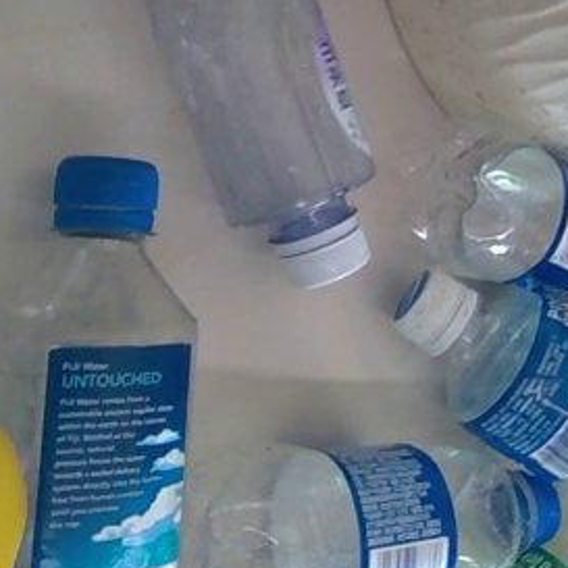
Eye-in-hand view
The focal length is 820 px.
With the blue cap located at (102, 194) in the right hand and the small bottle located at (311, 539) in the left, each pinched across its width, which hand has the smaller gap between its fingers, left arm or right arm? right arm
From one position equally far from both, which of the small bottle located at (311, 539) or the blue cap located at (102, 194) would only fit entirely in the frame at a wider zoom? the small bottle
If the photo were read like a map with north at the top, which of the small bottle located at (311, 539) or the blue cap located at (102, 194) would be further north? the blue cap
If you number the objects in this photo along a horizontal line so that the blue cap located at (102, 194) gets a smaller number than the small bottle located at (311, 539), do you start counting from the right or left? left
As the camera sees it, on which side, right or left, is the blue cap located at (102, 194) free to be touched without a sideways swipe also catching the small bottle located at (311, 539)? left
